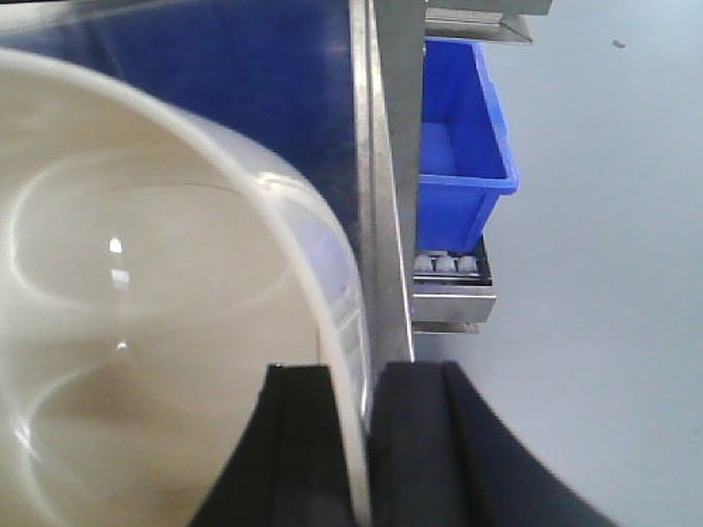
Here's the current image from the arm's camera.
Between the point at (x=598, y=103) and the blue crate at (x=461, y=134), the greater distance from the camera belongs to the point at (x=598, y=103).
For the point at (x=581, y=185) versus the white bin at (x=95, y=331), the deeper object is the point at (x=581, y=185).
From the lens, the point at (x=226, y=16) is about 21.1 inches away.
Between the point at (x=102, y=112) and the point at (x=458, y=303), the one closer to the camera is the point at (x=102, y=112).
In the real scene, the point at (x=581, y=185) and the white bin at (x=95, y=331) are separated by 57.5 inches, point to point.
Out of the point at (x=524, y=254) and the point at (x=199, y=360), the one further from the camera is the point at (x=524, y=254).
